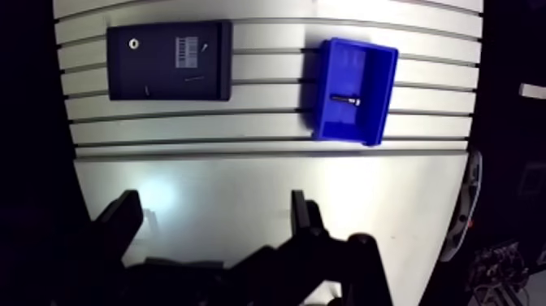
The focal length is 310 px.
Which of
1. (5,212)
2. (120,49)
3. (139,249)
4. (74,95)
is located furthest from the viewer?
(5,212)

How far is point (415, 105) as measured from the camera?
0.511m

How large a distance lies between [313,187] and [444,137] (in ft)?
0.923

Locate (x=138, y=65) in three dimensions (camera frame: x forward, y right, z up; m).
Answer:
(0.472, -0.220, 0.161)

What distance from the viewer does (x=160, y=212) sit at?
1.909 ft

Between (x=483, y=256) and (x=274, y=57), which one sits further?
(x=483, y=256)

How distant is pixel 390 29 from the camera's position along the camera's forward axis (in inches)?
17.97

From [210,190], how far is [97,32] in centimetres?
35.6

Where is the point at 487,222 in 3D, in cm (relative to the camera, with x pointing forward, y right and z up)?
(178.7, 155.1, -43.4)

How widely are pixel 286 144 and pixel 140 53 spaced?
29.6 centimetres

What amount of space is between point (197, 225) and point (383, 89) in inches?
16.60

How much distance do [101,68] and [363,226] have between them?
0.584m

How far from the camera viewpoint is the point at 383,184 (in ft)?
1.851

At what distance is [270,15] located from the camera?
0.451m

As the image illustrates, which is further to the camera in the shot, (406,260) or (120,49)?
(406,260)

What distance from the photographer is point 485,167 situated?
1.615 metres

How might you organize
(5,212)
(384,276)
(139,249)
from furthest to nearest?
(5,212), (139,249), (384,276)

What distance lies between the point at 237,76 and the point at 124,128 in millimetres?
229

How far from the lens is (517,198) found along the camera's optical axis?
1.721 m

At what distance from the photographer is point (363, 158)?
541 millimetres

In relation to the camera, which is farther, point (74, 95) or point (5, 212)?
point (5, 212)

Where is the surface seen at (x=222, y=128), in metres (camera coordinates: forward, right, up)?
(0.527, -0.081, 0.057)

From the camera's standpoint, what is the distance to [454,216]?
61.0cm
